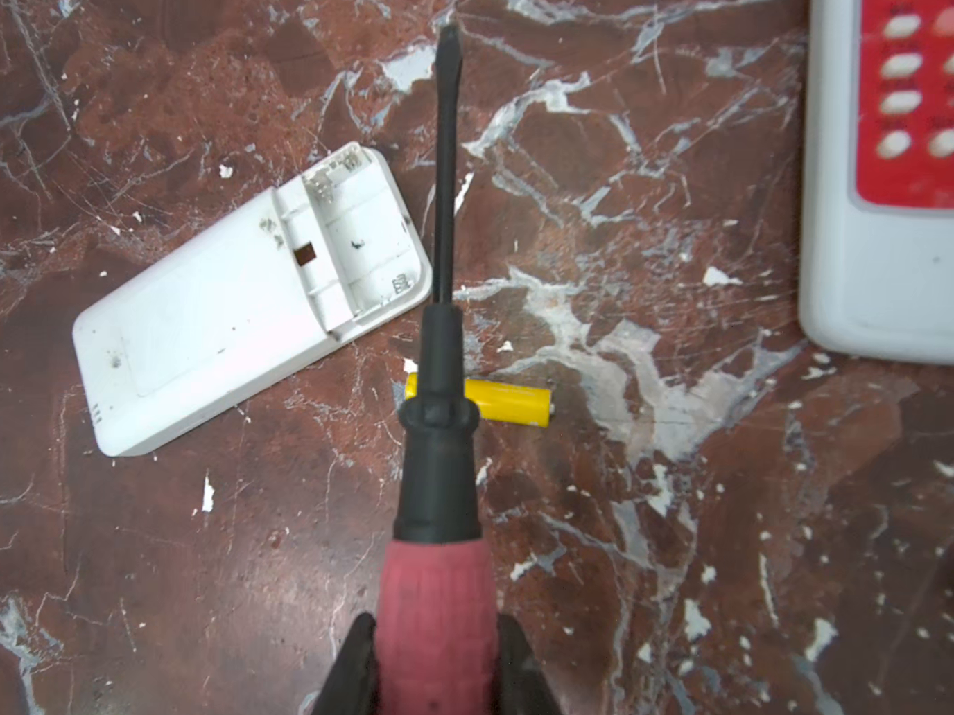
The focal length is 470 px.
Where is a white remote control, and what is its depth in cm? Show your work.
Pixel: (243, 301)
Endpoints: (84, 388), (407, 211)
Size in the image = sqrt((407 - 84)^2 + (388 - 211)^2) = 368 px
Real size ≈ 12.5 cm
Depth = focal length * real size / size in the image = 470 * 12.5 / 368 = 16.0 cm
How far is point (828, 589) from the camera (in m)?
0.118
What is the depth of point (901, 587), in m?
0.114
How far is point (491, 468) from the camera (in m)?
0.142
